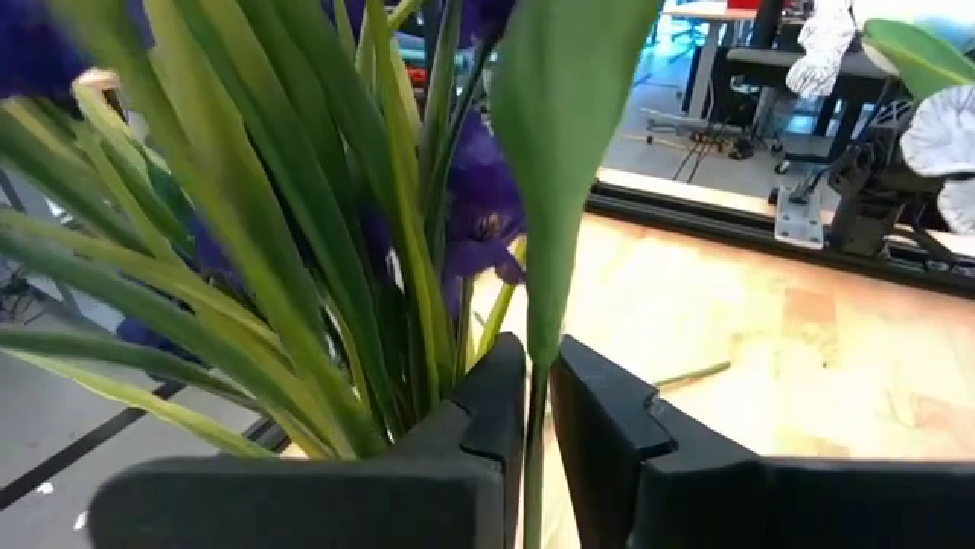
How far does the hand have to reach forward to get level with the green leaf located at (x=933, y=66)? Don't use digits.
Answer: six centimetres
Left/right offset of the green leaf located at (x=933, y=66) with respect to the end effector? Don't use digits.
Answer: right: twelve centimetres
Please tell me how far I should go up or down in the tool frame to center on the green leaf located at (x=933, y=66). Don't use digits.
Answer: up: seven centimetres
